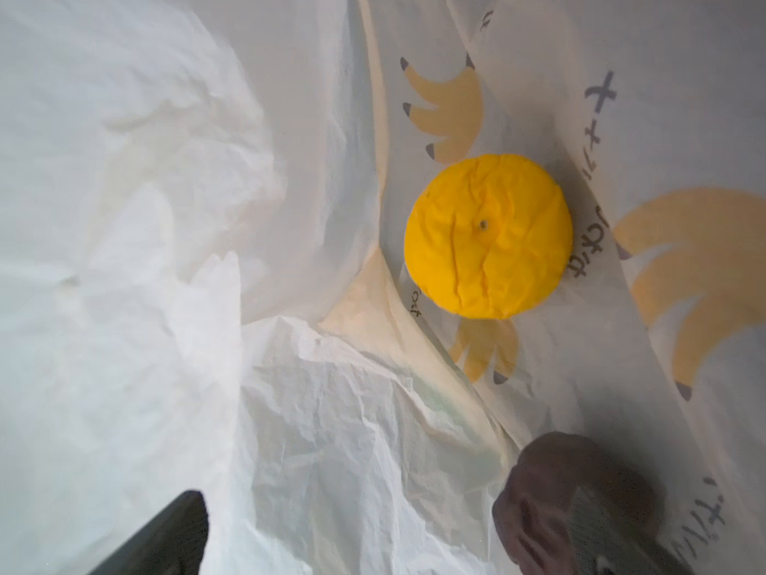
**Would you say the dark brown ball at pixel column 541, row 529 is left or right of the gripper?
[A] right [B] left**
A

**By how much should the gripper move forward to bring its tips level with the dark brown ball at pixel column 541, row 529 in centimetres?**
3.0 cm

